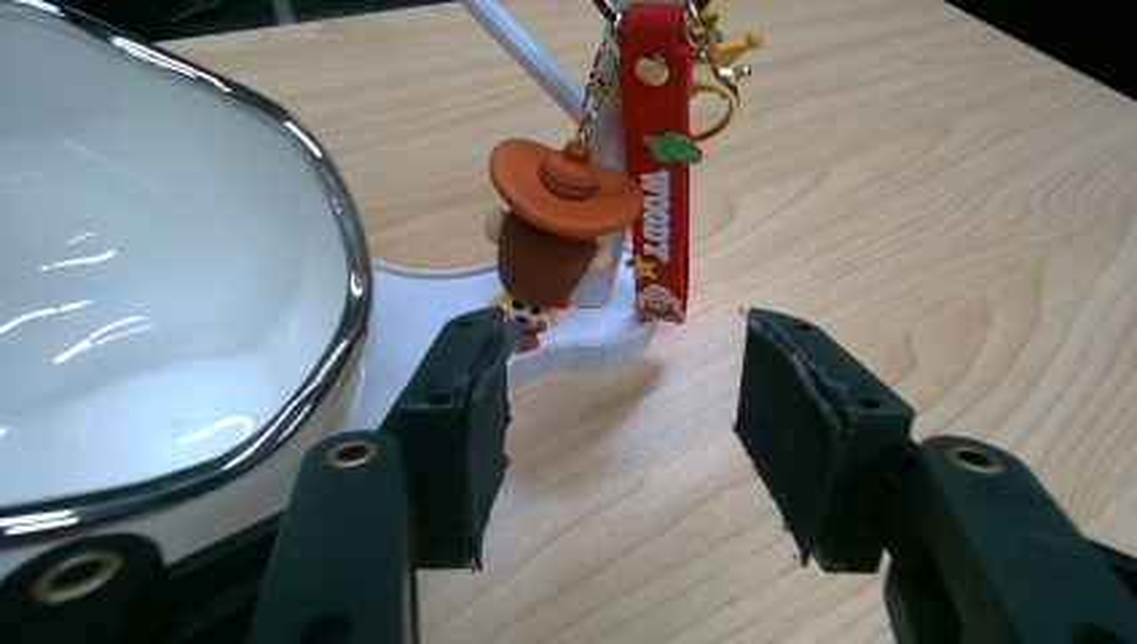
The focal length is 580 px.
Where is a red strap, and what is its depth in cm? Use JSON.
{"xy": [661, 202], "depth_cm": 16.7}
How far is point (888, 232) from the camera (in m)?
0.281
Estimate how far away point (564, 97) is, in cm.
16.2
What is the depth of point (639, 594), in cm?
16.7
